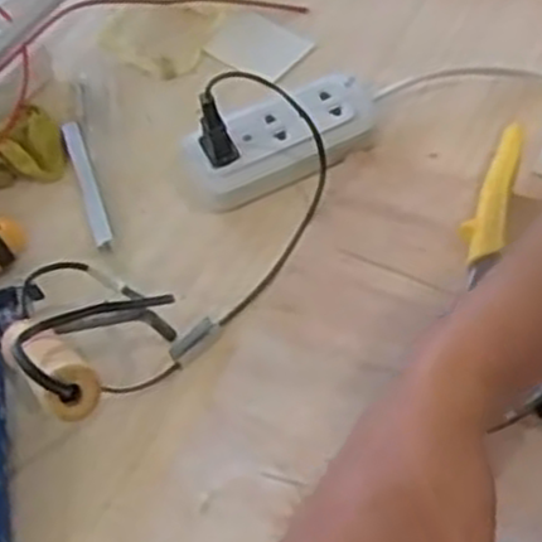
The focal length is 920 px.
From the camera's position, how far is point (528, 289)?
33.2 cm

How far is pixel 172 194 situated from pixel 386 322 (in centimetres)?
16.8

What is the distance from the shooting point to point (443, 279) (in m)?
0.498

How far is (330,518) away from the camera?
0.311m

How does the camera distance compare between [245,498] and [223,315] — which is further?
[223,315]

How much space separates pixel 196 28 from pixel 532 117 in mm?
241

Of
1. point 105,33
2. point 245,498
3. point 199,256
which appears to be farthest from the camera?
point 105,33

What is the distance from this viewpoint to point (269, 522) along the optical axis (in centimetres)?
43.7

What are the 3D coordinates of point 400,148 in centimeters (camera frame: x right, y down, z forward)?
(8.0, -7.6, 56.2)

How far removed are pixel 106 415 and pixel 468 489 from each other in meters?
0.234

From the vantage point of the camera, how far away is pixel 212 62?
0.627 metres

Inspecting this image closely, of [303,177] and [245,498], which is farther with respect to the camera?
[303,177]

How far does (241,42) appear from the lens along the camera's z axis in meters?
0.635

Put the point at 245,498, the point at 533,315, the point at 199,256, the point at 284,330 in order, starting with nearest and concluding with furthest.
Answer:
the point at 533,315 → the point at 245,498 → the point at 284,330 → the point at 199,256

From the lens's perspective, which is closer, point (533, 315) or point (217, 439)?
point (533, 315)

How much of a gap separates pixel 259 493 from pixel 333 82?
267 mm

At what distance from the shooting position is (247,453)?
0.456 meters

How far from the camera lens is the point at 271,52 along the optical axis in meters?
0.631

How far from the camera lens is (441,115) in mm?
575

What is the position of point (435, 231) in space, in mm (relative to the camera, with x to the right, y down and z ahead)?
(94, -23, 519)

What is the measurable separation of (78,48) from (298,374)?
0.994 ft

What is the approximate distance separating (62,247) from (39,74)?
142 millimetres

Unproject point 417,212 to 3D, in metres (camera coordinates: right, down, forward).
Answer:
(0.085, -0.034, 0.528)
